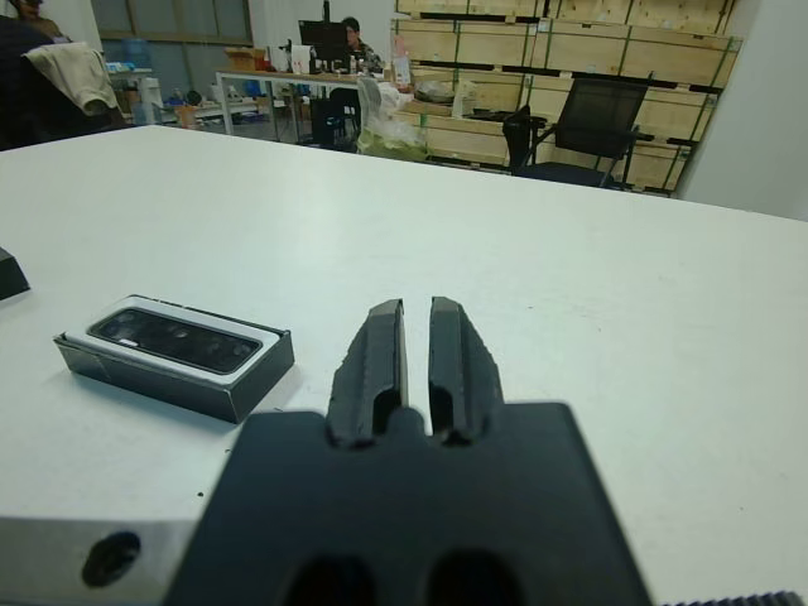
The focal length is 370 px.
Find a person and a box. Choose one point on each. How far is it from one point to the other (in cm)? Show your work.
Person: at (354, 32), depth ≈ 333.8 cm
Box: at (187, 381), depth ≈ 16.9 cm
Gap in the image plane ≈ 268.3 cm
Depth gap = 333.8 − 16.9 = 316.9 cm
Straight-line distance = √(gap in the image plane² + depth gap²) = √(268.3² + 316.9²) = 415.2 cm
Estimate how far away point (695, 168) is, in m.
2.137
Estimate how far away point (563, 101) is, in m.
2.339
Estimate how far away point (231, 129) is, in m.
3.400
